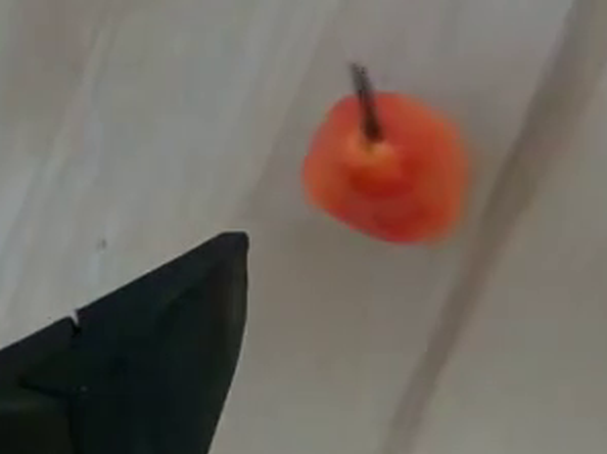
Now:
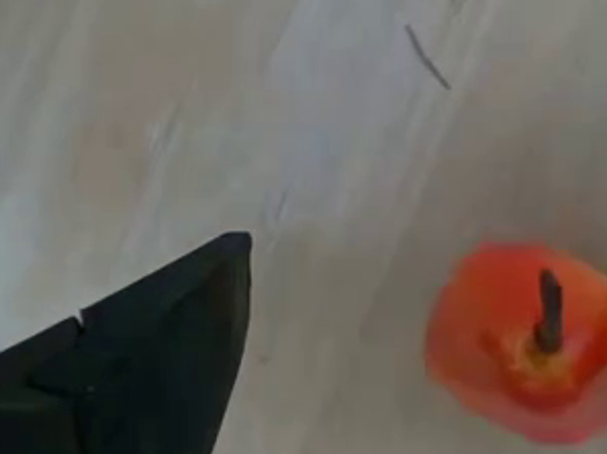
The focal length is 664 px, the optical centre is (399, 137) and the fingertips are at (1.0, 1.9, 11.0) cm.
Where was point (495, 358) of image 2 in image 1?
[344, 166]
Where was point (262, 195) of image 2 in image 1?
[178, 83]
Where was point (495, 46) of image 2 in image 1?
out of view
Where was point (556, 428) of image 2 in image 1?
[398, 216]
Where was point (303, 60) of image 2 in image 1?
out of view
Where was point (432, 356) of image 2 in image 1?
[306, 183]
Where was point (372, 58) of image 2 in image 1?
out of view
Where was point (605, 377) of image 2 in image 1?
[431, 175]
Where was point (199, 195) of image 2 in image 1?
[126, 85]
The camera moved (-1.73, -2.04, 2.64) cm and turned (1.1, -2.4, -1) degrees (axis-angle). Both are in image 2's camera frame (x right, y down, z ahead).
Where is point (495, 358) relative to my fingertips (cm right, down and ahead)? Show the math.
In image 1: (344, 166)
Lens distortion: small
With the camera's turn undone = (344, 166) rotated by (-1.1, 2.4, 1) degrees = (371, 178)
Parallax in y = 178 - 358 = -180 px
Pixels from centre = 178 - 137 = 41 px
Depth = (focal length × move down - pixels from centre × move ahead) / parallax = (664 × (-2.04) - 41 × 2.64) / (-180) = (-1354.56 - 108.24) / (-180) = -1462.8 / (-180) = 8.1 cm
Right of the camera = (x - centre x) × depth / focal length = (495 - 399) × 8.1 / 664 = 1.2 cm
Down from the camera = (y - centre y) × depth / focal length = (358 - 137) × 8.1 / 664 = 2.7 cm
Offset = (right, down, depth) - fingertips = (1.2, 2.7, 8.1) - (1.0, 1.9, 11.0) = (0.2, 0.8, -2.9) cm
Is that point where the fingertips would close? maybe
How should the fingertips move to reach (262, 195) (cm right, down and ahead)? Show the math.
In image 1: (178, 83)
Lens distortion: small
With the camera's turn undone = (178, 83) rotated by (-1.1, 2.4, 1) degrees = (210, 93)
Parallax in y = 93 - 195 = -102 px
Pixels from centre = 93 - 137 = -44 px
Depth = (focal length × move down - pixels from centre × move ahead) / parallax = (664 × (-2.04) - (-44) × 2.64) / (-102) = (-1354.56 - (-116.16)) / (-102) = -1238.4 / (-102) = 12.1 cm
Right of the camera = (x - centre x) × depth / focal length = (262 - 399) × 12.1 / 664 = -2.5 cm
Down from the camera = (y - centre y) × depth / focal length = (195 - 137) × 12.1 / 664 = 1.1 cm
Offset = (right, down, depth) - fingertips = (-2.5, 1.1, 12.1) - (1.0, 1.9, 11.0) = (-3.5, -0.8, 1.1) cm
Is that point where the fingertips would close? maybe
